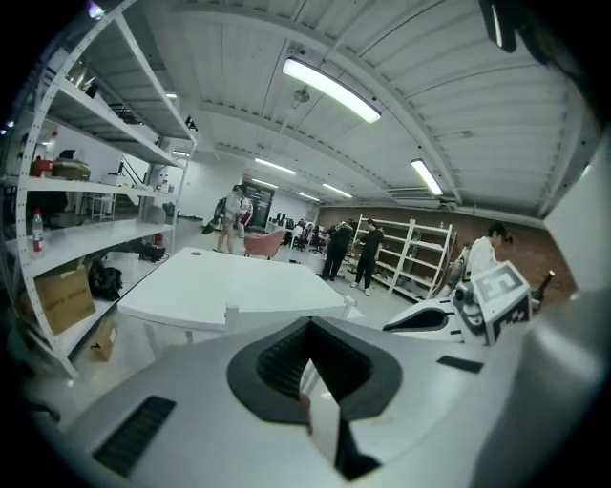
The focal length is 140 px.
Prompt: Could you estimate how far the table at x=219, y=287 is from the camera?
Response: about 0.48 m

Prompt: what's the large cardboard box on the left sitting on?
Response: the bottom shelf of the white rack

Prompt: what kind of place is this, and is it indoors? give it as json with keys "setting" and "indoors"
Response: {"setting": "workshop or open office", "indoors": true}

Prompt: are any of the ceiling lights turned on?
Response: yes, several are

